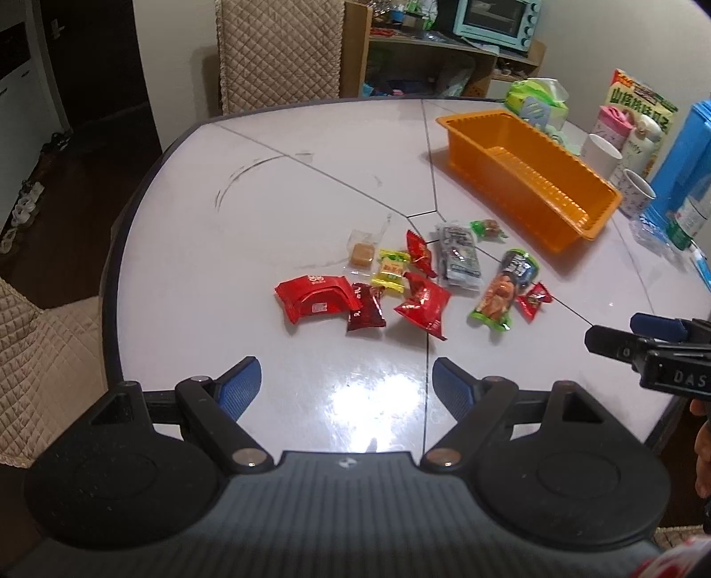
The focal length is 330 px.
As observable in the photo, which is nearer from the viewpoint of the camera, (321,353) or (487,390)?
(487,390)

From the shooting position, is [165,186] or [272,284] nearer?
[272,284]

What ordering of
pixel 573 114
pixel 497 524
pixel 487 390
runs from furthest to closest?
pixel 573 114, pixel 487 390, pixel 497 524

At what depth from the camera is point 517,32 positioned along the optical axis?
39.58 inches

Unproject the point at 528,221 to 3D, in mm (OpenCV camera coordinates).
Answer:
(245, -81, 396)

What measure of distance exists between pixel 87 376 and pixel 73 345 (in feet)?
0.332

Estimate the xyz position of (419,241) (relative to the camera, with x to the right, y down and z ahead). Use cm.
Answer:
(7.5, -4.1, 33.5)

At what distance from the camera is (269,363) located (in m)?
0.270

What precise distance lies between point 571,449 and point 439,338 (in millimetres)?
228

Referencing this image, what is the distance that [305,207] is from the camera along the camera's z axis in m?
0.388

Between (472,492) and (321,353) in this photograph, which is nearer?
(472,492)

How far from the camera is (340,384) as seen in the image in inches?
10.41

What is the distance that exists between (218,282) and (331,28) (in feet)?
3.451

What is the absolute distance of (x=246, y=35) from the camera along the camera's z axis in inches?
32.64

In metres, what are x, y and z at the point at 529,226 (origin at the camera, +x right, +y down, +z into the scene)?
(0.248, -0.075, 0.400)

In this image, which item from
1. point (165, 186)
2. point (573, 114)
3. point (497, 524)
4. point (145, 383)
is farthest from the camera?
point (573, 114)

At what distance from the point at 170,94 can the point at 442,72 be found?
47.28 inches

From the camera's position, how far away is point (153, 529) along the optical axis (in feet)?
0.116

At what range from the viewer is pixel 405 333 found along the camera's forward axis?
0.976 ft

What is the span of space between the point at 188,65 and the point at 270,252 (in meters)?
1.195

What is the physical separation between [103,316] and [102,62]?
269.5 centimetres

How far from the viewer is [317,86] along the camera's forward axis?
3.461ft

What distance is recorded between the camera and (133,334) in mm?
270
